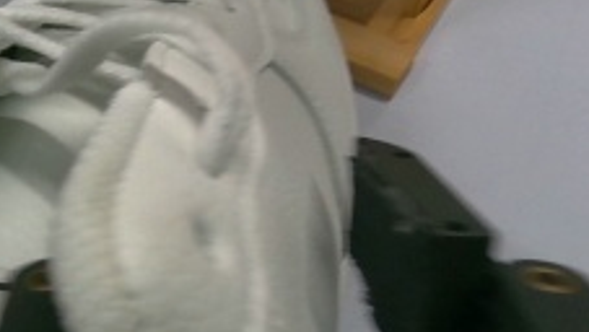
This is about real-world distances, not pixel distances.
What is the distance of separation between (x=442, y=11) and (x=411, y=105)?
0.052m

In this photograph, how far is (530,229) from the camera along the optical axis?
0.185m

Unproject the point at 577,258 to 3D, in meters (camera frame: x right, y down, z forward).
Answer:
(0.082, 0.027, 0.180)

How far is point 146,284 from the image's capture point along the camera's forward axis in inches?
2.46

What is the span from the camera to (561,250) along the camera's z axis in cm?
18.1

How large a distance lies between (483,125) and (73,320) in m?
0.175

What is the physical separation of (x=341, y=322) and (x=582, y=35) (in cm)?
15.6

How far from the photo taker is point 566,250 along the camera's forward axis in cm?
18.2

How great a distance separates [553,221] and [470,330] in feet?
0.396

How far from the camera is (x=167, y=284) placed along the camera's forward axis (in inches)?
2.49

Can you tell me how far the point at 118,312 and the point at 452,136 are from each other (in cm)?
16.3

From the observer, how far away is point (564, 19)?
24.2cm

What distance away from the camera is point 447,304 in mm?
78

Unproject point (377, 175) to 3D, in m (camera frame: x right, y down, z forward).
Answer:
(0.013, 0.001, 0.094)

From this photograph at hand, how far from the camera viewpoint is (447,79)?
0.219 m

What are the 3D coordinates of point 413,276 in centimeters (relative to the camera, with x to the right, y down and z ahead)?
(1.6, 1.5, 7.9)

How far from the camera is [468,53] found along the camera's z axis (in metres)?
0.228

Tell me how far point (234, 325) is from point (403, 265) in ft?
0.090
